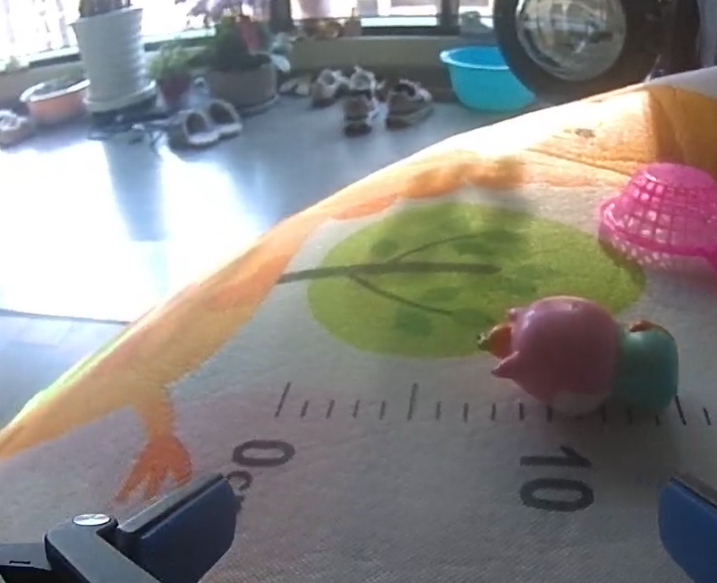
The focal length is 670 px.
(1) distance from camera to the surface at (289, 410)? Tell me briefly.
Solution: Looks like 8.8 inches.
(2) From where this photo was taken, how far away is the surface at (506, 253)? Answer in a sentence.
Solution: It's 11.8 inches away.
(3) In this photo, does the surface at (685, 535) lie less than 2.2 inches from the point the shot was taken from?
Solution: no
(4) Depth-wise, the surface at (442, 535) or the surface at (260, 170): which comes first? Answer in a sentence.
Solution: The nearer one is the surface at (442, 535).
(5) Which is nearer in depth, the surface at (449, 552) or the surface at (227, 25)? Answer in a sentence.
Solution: The surface at (449, 552) is closer.
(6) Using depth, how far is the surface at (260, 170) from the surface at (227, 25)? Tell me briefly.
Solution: 26.8 inches or so.
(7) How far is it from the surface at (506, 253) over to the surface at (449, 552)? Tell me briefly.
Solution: Estimated: 6.5 inches.
